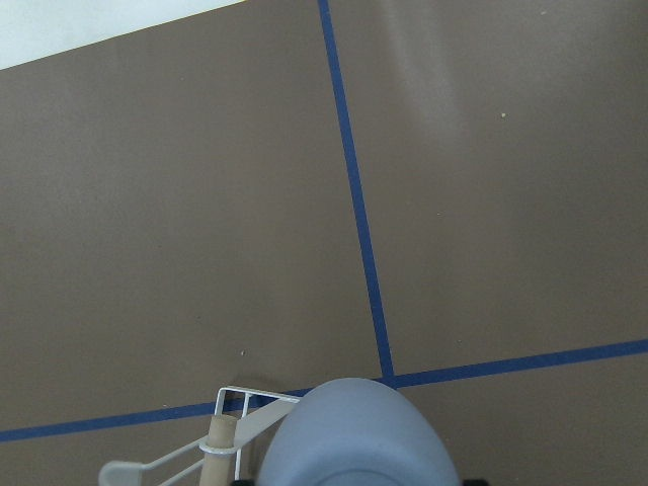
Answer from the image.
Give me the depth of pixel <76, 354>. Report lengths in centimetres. Somewhere near 45 centimetres.
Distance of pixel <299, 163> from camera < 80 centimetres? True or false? true
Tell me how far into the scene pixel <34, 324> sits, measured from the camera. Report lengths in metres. I'd say 0.47 metres.
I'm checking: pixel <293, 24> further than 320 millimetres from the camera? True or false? true
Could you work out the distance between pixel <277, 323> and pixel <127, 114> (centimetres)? Somewhere around 27 centimetres.
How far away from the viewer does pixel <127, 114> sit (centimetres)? Roughly 49 centimetres.
